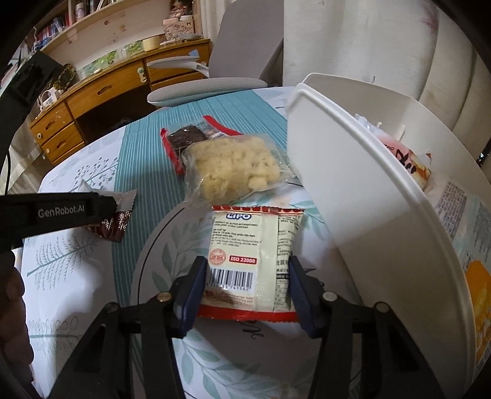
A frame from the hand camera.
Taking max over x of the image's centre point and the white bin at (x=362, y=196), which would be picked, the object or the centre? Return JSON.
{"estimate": "the object"}

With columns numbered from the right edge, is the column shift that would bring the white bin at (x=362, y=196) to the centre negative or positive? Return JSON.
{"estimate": "positive"}

